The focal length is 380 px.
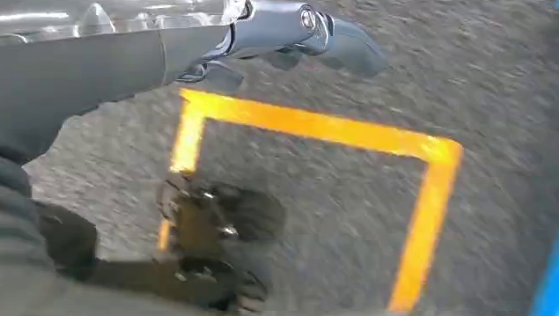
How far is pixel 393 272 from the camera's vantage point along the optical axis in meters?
0.554

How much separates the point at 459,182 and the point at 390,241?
13.1cm

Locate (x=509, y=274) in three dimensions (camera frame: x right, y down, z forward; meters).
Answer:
(0.334, 0.169, 0.533)

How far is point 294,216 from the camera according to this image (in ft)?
1.855

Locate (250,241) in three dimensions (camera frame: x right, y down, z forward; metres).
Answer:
(-0.044, 0.128, 0.577)

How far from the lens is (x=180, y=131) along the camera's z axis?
576mm

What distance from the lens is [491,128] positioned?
0.516 m

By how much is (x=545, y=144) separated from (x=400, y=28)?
260mm

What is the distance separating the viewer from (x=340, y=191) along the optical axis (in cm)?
55.3

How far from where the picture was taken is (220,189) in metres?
0.567

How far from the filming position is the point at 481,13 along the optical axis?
504 millimetres

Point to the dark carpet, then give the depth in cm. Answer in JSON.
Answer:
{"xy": [458, 51], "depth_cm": 51.2}

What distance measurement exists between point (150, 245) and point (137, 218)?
4.6 cm

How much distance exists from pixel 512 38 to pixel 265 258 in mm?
472

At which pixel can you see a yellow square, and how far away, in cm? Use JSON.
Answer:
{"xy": [310, 128], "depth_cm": 55.0}

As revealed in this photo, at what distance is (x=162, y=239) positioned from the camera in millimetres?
596
